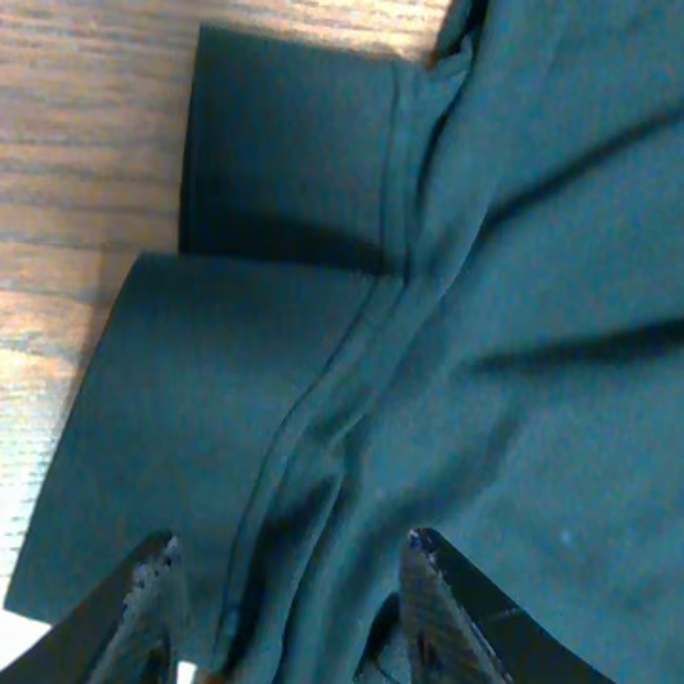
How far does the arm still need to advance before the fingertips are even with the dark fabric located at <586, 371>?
approx. 4.7 inches
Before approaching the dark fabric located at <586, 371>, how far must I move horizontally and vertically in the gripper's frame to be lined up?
4.1 inches right / 1.3 inches down
